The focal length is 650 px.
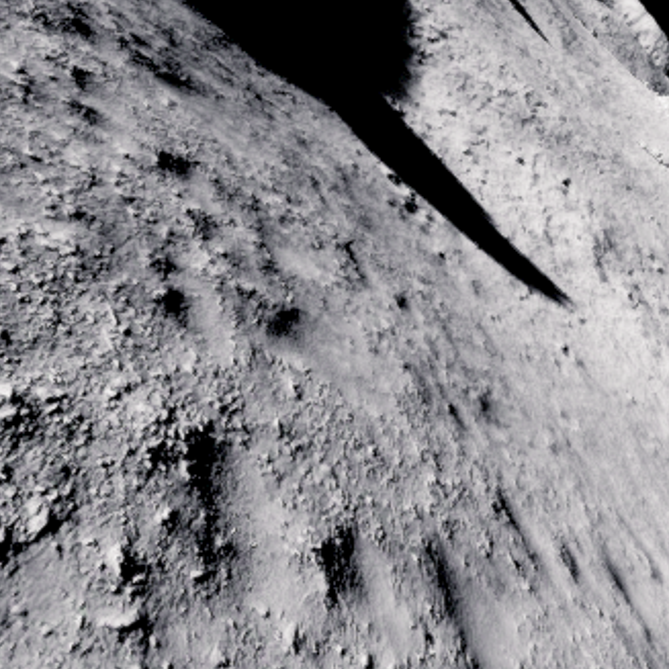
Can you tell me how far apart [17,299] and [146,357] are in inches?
29.8

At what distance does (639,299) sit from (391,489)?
23389mm

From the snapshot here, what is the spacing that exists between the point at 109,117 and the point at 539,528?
19.5 feet

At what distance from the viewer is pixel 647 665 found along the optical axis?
641 cm

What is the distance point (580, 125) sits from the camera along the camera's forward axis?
41.2 metres

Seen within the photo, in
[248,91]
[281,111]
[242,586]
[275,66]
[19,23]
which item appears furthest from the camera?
[275,66]

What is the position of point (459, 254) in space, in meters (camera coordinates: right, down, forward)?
(3.05, -1.92, 15.61)

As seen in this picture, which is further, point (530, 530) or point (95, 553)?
point (530, 530)

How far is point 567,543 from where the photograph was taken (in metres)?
7.36

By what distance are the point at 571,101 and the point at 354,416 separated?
4891cm

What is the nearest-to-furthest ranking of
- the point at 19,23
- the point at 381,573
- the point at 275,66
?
1. the point at 381,573
2. the point at 19,23
3. the point at 275,66

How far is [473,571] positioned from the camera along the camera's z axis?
5132 millimetres

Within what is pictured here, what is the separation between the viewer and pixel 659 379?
20.0m

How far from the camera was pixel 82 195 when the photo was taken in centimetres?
466

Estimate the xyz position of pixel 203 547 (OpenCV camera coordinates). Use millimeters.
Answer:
(-615, 1017, 3169)

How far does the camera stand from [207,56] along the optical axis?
35.2ft

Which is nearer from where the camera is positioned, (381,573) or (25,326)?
(25,326)

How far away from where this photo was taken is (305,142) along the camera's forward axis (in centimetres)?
1227

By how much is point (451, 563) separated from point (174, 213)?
3.62m

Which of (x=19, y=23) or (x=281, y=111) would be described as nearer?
(x=19, y=23)

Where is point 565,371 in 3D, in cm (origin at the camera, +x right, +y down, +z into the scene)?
(521, 82, 1431)

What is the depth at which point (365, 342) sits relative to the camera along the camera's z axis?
702 cm

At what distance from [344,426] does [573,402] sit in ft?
30.0
